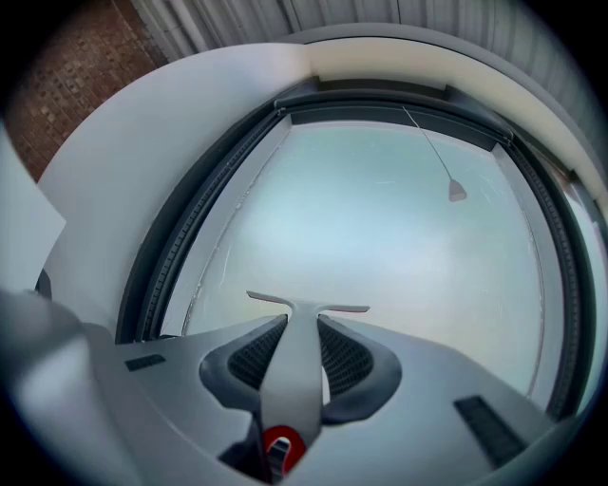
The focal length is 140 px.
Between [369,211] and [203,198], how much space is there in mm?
327

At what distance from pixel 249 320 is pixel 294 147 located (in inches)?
18.48

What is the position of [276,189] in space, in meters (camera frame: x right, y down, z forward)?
(-0.058, -0.129, 0.327)

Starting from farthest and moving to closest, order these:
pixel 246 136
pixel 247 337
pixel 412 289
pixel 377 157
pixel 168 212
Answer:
pixel 246 136
pixel 377 157
pixel 168 212
pixel 412 289
pixel 247 337

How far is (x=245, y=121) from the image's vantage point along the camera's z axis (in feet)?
1.105

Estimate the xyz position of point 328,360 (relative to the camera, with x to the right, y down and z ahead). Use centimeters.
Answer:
(1.8, 7.8, 8.0)

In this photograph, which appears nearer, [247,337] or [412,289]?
[247,337]

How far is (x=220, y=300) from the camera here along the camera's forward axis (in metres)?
0.239

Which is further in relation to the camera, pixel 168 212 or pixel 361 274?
pixel 168 212

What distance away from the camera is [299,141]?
408 mm

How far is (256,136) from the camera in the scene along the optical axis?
34.5 cm

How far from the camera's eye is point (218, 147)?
0.961ft

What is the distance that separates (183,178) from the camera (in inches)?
10.29

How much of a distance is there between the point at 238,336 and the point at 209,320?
0.781 ft

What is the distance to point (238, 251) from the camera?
0.277 m

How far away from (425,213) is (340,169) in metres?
0.202

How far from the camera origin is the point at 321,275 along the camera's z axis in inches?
8.49
